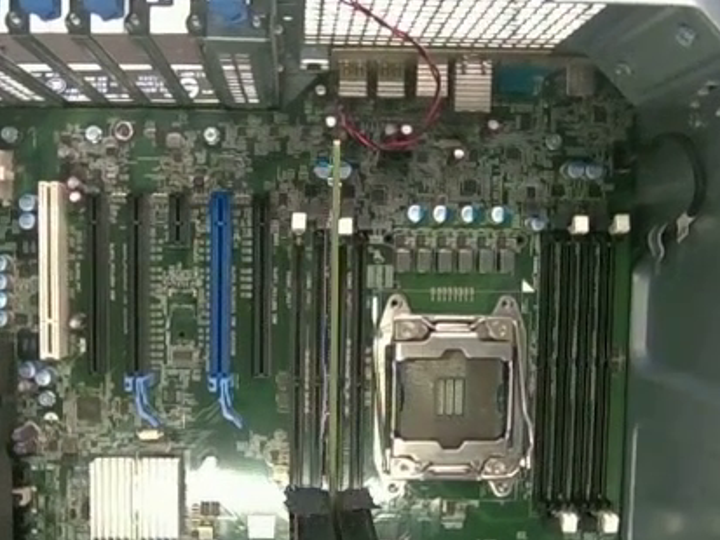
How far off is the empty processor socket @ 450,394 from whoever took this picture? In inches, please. 13.8 in.
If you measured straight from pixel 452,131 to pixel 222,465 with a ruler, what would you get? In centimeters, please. 20.5 cm.
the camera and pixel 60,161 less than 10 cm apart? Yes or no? No.
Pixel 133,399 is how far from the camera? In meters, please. 0.336 m.
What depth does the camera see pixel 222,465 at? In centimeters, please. 34.2 cm.
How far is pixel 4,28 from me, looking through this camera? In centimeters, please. 22.6 cm.
